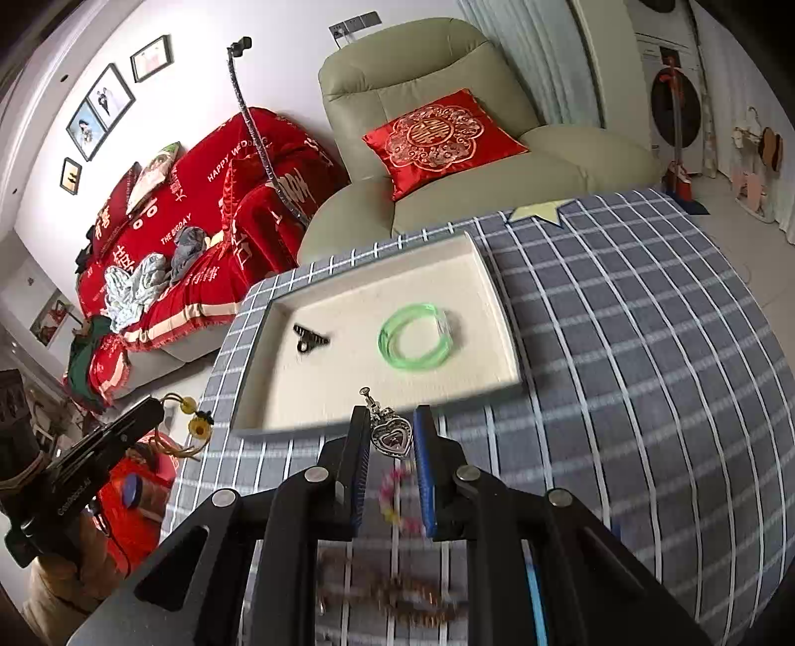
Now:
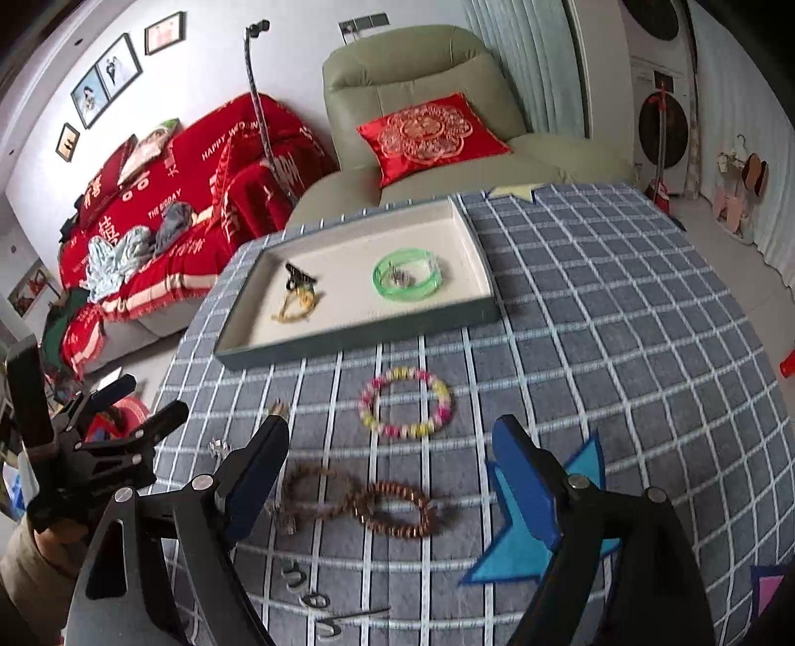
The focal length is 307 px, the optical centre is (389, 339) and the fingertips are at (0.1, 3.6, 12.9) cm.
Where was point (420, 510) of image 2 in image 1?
[438, 603]
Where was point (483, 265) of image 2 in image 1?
[507, 323]
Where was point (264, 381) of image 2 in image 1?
[284, 459]
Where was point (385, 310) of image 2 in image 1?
[395, 387]
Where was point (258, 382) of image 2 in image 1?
[278, 459]
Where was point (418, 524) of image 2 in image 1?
[436, 614]
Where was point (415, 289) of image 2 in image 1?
[425, 359]
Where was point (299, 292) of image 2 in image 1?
[311, 356]
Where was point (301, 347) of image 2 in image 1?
[317, 430]
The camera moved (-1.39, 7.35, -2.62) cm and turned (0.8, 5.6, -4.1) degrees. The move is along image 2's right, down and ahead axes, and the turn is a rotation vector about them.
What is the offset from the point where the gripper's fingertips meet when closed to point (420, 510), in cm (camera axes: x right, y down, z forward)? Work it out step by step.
In image 1: (438, 603)
Lens distortion: too large to triangulate
Depth ≈ 17.5 cm
Right of the camera ≈ 2.0 cm
Down from the camera ≈ 11.0 cm
From the fingertips = (right, down, depth) - fingertips = (2.0, 11.0, 17.5) - (0.1, 3.6, 12.9) = (1.9, 7.4, 4.6) cm
Between the fingers? no
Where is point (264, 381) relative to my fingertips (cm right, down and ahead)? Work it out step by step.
In image 1: (284, 459)
Lens distortion: too large to triangulate
Depth ≈ 29.4 cm
Right of the camera ≈ -12.8 cm
Down from the camera ≈ 4.4 cm
From the fingertips = (right, down, depth) - fingertips = (-12.8, 4.4, 29.4) - (0.1, 3.6, 12.9) = (-12.9, 0.8, 16.5) cm
Between the fingers? no
